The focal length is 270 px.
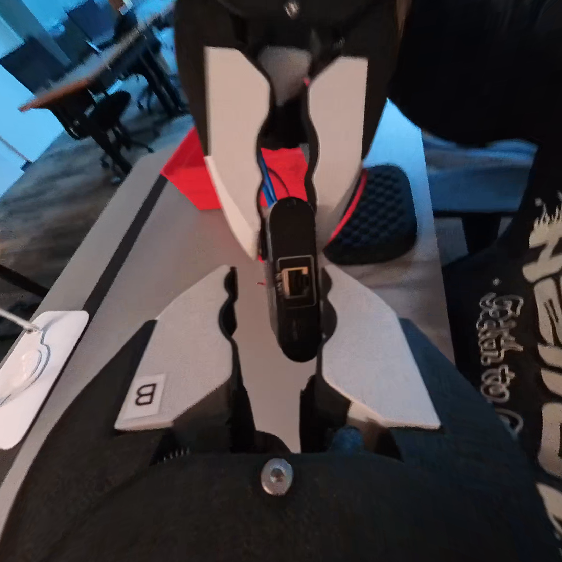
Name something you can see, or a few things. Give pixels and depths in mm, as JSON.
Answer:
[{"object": "red bin", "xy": [194, 182], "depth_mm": 483}]

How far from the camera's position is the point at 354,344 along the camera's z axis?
82 mm

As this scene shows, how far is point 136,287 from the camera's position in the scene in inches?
19.74

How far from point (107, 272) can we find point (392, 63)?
0.604m

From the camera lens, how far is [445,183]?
43.9 cm

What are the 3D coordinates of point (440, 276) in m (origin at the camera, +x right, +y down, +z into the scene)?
(0.185, -0.004, 0.318)

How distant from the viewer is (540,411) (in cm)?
21.6

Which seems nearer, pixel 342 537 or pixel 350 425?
pixel 342 537

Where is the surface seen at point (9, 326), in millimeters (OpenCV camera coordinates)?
(-1854, 318, 1838)

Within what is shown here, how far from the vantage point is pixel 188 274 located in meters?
0.471

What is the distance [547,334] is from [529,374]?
0.038 meters

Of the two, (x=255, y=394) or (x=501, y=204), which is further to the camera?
(x=501, y=204)

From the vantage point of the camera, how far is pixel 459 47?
0.221 metres

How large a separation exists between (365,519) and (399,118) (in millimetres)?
605

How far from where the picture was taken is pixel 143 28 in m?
2.230

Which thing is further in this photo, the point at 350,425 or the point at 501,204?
the point at 501,204

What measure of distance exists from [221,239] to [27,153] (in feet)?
17.292

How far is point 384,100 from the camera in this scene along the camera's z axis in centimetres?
12.7
